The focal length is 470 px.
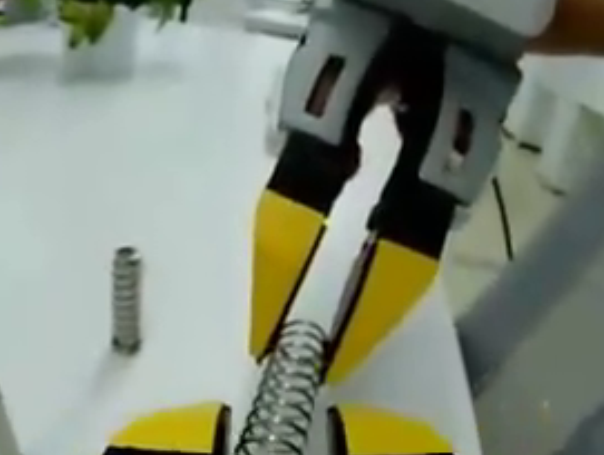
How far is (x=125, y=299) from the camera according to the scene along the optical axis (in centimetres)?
21.3

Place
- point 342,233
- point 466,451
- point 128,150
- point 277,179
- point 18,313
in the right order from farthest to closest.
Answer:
point 128,150
point 342,233
point 18,313
point 466,451
point 277,179

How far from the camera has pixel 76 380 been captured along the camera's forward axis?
199 millimetres

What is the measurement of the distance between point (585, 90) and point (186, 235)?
4241 millimetres

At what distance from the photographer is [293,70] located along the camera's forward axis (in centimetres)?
15.3

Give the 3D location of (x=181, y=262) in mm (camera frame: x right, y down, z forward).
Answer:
(-80, 24, 308)

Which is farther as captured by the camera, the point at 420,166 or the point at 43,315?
the point at 43,315

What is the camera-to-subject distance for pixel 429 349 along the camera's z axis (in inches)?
10.75

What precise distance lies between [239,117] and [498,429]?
52.6cm

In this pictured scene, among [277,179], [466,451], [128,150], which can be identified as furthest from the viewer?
[128,150]

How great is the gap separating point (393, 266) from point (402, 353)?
0.15 meters

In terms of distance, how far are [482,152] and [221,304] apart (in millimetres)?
181

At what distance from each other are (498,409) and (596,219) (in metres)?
0.13

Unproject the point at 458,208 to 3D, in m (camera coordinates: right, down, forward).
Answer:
(0.051, -0.006, 0.149)

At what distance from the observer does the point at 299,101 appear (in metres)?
0.15

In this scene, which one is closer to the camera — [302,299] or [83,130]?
[302,299]

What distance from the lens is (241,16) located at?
401.1 centimetres

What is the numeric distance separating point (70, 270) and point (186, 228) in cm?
10.1

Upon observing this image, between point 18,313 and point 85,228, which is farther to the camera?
point 85,228

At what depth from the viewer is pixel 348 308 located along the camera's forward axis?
13.7 centimetres

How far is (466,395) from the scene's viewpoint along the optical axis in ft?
0.79

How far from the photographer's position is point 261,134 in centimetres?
59.0

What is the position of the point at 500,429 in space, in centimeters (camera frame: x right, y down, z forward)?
(11.9, 12.3, 24.9)
